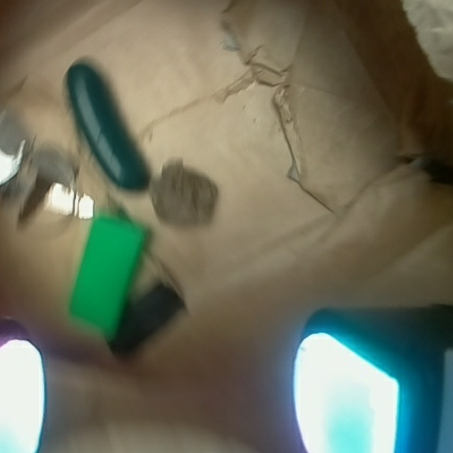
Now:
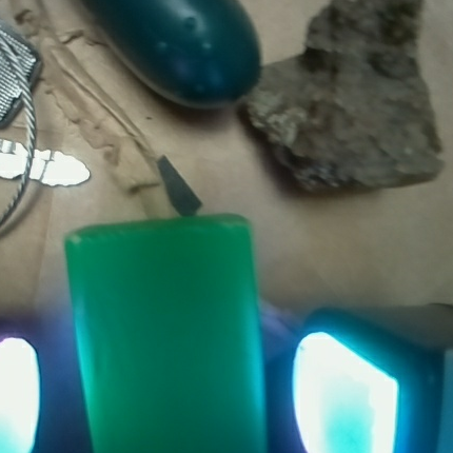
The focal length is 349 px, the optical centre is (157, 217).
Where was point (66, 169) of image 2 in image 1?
[80, 202]
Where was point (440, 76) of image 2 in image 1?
[230, 175]
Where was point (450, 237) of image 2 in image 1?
[228, 241]
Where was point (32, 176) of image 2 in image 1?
[69, 203]
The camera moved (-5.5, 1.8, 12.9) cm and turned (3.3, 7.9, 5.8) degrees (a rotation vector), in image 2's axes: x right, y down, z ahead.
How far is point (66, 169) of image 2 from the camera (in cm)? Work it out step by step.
In image 1: (80, 202)
Lens distortion: small
With the camera's turn undone = (80, 202) rotated by (-3.3, -7.9, -5.8) degrees = (28, 233)
Disparity in y = 233 - 169 = 64 px
Pixels from centre = 233 - 217 = 16 px
Depth = (focal length × move down - pixels from centre × move ahead) / disparity = (349 × 1.8 - 16 × 12.9) / 64 = (628.2 - 206.4) / 64 = 421.8 / 64 = 6.6 cm
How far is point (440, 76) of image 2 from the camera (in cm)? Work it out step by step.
In image 1: (230, 175)
Lens distortion: too large to triangulate
Estimated depth ≈ 7.5 cm
